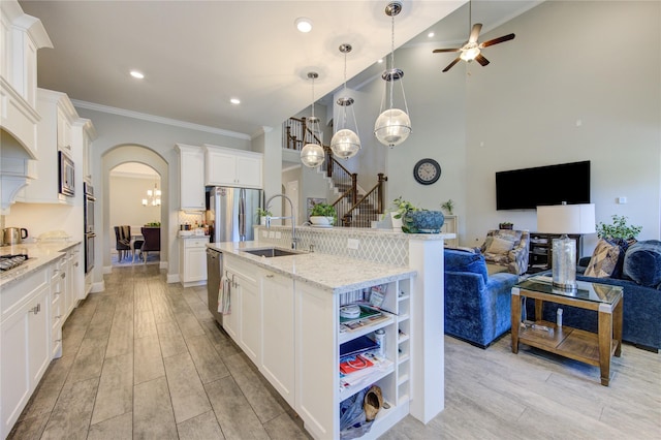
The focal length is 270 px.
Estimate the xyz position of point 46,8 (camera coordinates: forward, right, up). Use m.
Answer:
(2.39, -2.51, 1.87)

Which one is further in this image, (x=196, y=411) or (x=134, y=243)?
(x=134, y=243)

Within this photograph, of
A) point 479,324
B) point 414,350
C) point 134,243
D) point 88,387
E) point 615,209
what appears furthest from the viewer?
point 134,243

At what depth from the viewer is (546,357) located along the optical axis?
2.36m

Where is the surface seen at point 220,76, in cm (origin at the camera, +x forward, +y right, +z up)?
(354, -144, 188)

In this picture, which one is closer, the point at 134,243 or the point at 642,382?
the point at 642,382

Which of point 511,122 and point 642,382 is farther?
point 511,122

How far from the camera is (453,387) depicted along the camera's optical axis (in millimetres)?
1966

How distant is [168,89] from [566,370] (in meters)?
5.50

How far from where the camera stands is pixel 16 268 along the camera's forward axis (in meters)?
1.76

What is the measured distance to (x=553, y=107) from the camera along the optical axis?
5.25 m

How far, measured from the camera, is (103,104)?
4.42m

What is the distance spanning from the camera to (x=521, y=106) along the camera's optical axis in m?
5.64

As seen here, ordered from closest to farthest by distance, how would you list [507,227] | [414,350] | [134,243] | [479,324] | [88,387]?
[414,350] → [88,387] → [479,324] → [507,227] → [134,243]

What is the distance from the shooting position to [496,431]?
1.56 metres

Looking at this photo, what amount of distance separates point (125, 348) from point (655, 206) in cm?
737

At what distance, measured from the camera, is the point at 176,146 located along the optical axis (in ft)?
16.4

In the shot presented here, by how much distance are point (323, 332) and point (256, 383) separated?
1.07 m

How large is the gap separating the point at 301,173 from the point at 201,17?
5.73m

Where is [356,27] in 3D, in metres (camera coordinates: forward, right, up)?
(2.60, 0.25, 1.86)

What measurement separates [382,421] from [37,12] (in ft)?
14.1

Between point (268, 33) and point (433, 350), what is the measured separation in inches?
124

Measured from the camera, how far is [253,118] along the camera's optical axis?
4.97m
